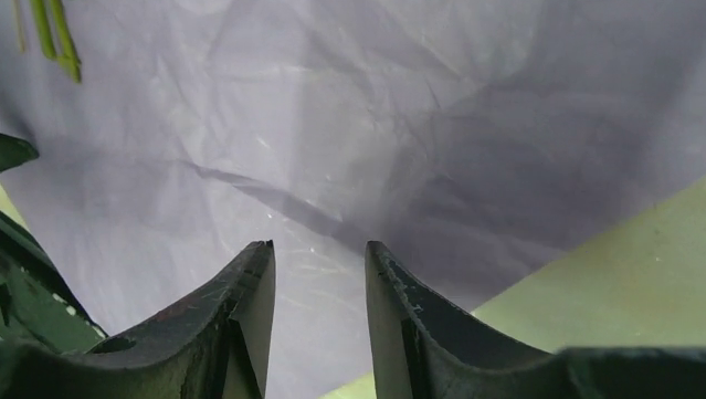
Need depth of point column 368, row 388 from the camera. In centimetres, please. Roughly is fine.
19 centimetres
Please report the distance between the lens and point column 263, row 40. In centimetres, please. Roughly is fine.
15 centimetres
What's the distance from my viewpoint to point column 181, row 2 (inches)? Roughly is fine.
6 inches
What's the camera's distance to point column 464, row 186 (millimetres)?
134 millimetres
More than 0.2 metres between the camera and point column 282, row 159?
no
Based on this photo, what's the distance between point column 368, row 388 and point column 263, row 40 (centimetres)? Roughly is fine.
13 centimetres
